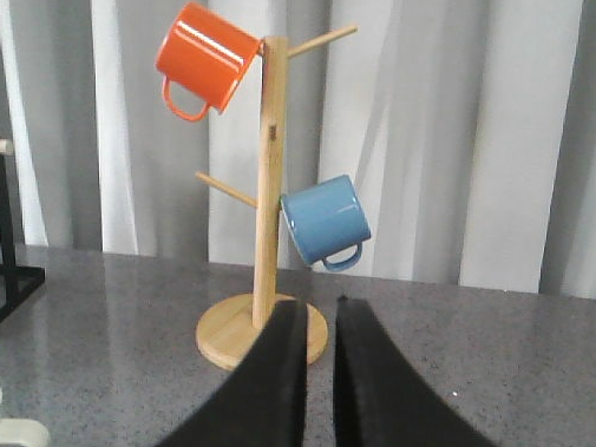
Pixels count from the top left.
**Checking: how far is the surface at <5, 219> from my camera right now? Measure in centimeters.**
59.5 centimeters

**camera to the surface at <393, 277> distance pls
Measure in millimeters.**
726 millimeters

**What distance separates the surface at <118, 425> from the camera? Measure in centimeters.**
47.2 centimeters

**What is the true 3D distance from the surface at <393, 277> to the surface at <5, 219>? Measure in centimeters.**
43.7 centimeters

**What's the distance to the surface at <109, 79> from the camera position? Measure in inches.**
25.5 inches

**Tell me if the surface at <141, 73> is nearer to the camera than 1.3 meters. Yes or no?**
Yes

